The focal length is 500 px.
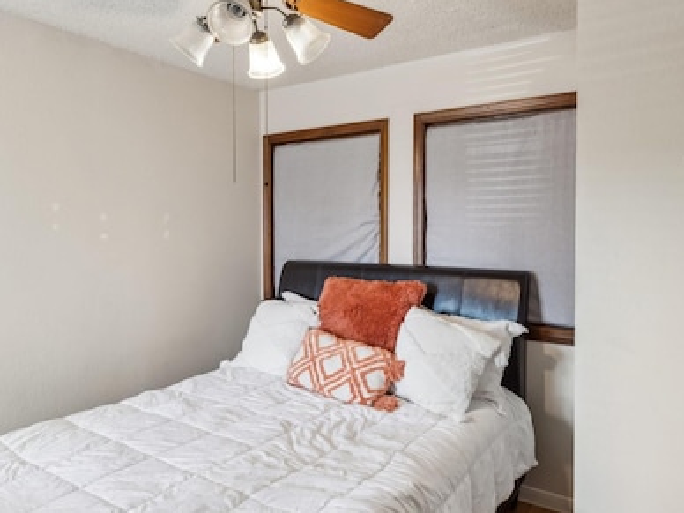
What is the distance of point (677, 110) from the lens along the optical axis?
4.42 feet

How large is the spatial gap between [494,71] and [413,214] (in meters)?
0.90

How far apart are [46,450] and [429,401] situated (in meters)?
1.44

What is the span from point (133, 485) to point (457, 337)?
1.37 m

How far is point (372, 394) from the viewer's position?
86.5 inches

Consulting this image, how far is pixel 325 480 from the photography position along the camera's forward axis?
1.59 metres

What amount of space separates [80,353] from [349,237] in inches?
64.9

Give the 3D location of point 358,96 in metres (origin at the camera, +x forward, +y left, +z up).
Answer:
(3.12, -0.11, 1.03)

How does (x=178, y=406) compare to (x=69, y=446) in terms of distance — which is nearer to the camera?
(x=69, y=446)

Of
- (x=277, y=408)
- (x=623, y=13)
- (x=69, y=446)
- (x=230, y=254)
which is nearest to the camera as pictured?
(x=623, y=13)

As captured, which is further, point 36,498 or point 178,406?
point 178,406

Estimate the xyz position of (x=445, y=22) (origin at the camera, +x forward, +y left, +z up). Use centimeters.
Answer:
(230, -49, 112)

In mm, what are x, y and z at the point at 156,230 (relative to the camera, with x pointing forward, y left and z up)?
(2927, 1087, 159)

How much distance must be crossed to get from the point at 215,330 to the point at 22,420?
3.86ft

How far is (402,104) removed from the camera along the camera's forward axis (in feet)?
9.65

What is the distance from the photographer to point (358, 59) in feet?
9.33

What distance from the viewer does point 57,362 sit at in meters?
2.50

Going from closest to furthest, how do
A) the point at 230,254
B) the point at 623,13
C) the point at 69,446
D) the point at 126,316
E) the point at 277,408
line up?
the point at 623,13, the point at 69,446, the point at 277,408, the point at 126,316, the point at 230,254

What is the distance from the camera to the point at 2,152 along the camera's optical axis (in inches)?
88.6

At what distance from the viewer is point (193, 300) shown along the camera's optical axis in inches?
125

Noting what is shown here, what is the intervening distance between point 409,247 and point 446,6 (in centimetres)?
134

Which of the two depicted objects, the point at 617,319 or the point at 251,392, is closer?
the point at 617,319

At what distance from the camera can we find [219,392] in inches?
94.0
